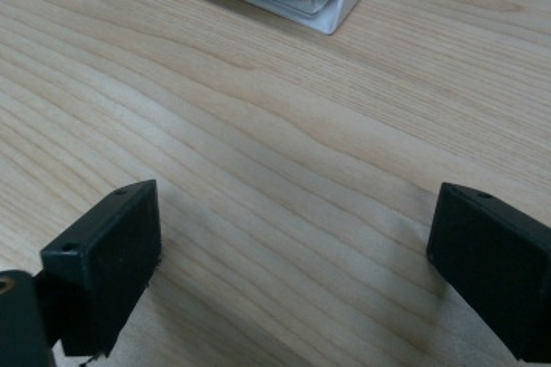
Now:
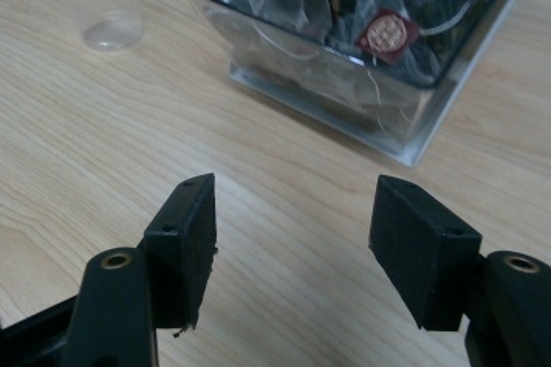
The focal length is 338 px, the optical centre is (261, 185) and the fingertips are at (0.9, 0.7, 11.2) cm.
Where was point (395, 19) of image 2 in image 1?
out of view
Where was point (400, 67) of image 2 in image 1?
out of view
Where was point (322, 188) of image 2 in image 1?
[208, 66]
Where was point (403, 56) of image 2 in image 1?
out of view
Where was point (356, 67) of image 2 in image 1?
out of view
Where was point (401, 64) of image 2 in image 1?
out of view
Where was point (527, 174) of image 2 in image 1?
[480, 34]
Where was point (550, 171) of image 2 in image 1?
[512, 28]
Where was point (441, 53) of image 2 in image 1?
out of view
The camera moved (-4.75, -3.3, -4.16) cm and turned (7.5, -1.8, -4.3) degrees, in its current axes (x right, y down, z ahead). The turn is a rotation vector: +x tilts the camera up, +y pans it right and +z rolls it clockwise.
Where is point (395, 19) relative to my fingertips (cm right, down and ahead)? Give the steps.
Match in image 1: out of view, so can't triangulate
Estimated depth ≈ 13.7 cm
Right of the camera = (x - centre x) × depth / focal length = (395 - 261) × 13.7 / 338 = 5.4 cm
Down from the camera = (y - centre y) × depth / focal length = (19 - 185) × 13.7 / 338 = -6.7 cm
Offset = (right, down, depth) - fingertips = (5.4, -6.7, 13.7) - (0.9, 0.7, 11.2) = (4.5, -7.4, 2.5) cm
Between the fingers? no
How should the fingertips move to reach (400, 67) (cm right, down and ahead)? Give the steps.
Match in image 1: out of view, so can't triangulate
Estimated depth ≈ 13.7 cm
Right of the camera = (x - centre x) × depth / focal length = (400 - 261) × 13.7 / 338 = 5.6 cm
Down from the camera = (y - centre y) × depth / focal length = (67 - 185) × 13.7 / 338 = -4.8 cm
Offset = (right, down, depth) - fingertips = (5.6, -4.8, 13.7) - (0.9, 0.7, 11.2) = (4.7, -5.5, 2.5) cm
Between the fingers? no
